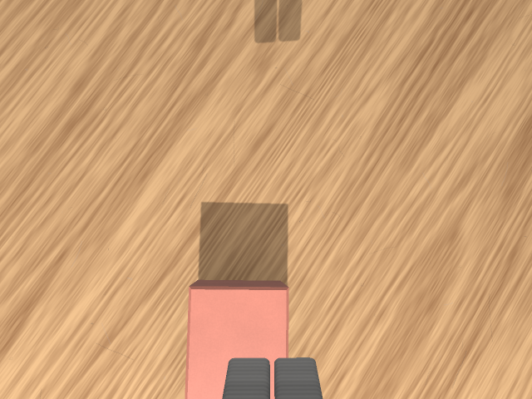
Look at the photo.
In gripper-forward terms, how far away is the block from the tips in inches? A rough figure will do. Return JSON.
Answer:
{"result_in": 4}
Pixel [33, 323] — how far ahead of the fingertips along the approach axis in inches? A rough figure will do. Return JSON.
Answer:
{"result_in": 5}
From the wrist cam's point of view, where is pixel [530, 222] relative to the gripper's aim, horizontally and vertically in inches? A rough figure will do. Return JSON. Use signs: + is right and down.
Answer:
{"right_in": 7, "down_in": 0}
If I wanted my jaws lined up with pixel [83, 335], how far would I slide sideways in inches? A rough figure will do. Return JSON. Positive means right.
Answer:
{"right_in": -4}
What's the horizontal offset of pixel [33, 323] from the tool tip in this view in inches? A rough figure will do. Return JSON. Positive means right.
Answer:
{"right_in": -5}
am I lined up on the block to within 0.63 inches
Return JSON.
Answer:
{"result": false}
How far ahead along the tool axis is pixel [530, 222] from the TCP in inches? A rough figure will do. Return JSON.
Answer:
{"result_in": 6}
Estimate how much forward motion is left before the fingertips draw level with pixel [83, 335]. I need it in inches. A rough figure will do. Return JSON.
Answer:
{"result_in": 5}
